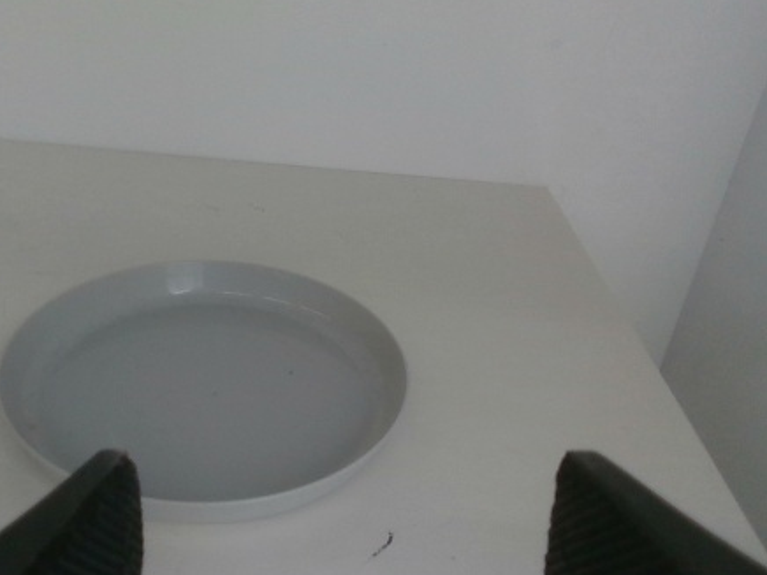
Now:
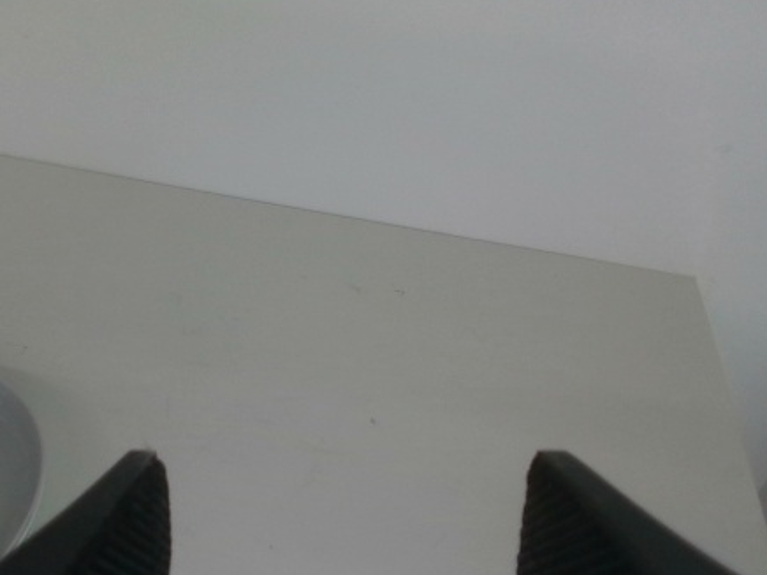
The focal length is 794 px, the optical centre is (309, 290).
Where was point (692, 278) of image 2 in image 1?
[539, 185]
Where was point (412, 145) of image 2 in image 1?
[254, 66]
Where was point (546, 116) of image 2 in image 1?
[381, 24]
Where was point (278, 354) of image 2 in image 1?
[129, 259]
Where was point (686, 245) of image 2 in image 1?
[530, 151]
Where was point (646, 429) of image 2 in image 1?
[514, 293]
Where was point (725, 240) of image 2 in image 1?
[564, 141]
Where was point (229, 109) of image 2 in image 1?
[59, 43]
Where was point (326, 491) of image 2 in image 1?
[189, 362]
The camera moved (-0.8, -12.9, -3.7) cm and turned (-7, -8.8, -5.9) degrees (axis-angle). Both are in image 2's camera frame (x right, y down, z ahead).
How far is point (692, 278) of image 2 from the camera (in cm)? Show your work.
Match in image 1: (539, 185)
Lens distortion: small
Without the rotation = (539, 185) rotated by (7, 8.8, 5.9) degrees = (702, 108)
Shift in y = 108 − 278 = -170 px
Pixels from centre = 108 − 290 = -182 px
Depth = (focal length × move down − pixels from centre × move ahead) / shift = (794 × (-12.9) − (-182) × (-3.7)) / (-170) = (-10242.6 − 673.4) / (-170) = -10916 / (-170) = 64.2 cm
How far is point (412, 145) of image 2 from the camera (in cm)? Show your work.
Match in image 1: (254, 66)
Lens distortion: small
Without the rotation = (254, 66) rotated by (7, 8.8, 5.9) degrees = (406, -42)
Shift in y = -42 − 145 = -187 px
Pixels from centre = -42 − 290 = -332 px
Depth = (focal length × move down − pixels from centre × move ahead) / shift = (794 × (-12.9) − (-332) × (-3.7)) / (-187) = (-10242.6 − 1228.4) / (-187) = -11471 / (-187) = 61.3 cm
